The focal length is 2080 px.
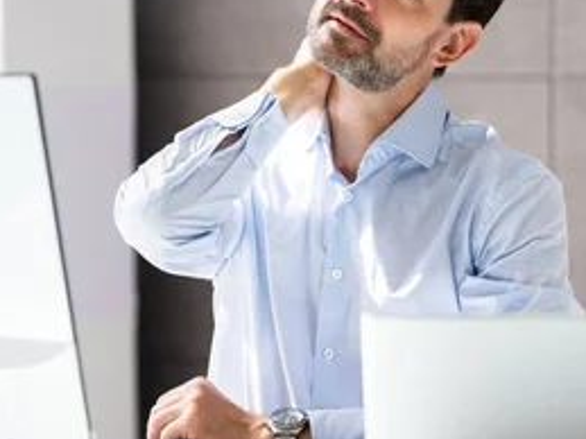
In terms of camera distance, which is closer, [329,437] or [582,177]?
[329,437]

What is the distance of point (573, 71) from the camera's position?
507 cm

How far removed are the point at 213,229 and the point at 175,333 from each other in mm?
2439

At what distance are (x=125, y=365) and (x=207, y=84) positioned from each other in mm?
756

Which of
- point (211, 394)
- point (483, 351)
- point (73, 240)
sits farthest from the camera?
point (73, 240)

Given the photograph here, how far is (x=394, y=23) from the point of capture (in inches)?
117

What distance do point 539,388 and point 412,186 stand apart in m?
1.00

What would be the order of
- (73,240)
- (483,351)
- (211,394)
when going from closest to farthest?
(483,351) < (211,394) < (73,240)

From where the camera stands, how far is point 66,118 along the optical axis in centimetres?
496

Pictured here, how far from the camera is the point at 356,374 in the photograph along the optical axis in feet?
9.72

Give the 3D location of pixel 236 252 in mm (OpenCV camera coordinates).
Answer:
(-83, 48, 3048)

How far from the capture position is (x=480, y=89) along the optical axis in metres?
5.13

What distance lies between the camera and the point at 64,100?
496 centimetres

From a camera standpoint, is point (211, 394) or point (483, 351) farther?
point (211, 394)

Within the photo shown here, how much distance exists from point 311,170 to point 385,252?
0.17m

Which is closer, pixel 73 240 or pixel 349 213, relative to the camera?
pixel 349 213

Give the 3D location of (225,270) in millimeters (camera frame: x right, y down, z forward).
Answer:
(-100, 75, 3068)

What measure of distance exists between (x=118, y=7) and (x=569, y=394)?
3.25 m

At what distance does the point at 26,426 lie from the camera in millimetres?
2214

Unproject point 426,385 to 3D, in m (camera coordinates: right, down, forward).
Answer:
(0.13, 0.16, 2.00)

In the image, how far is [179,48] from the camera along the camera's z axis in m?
5.35

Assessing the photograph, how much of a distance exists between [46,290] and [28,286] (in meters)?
0.02

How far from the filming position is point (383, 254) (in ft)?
9.64
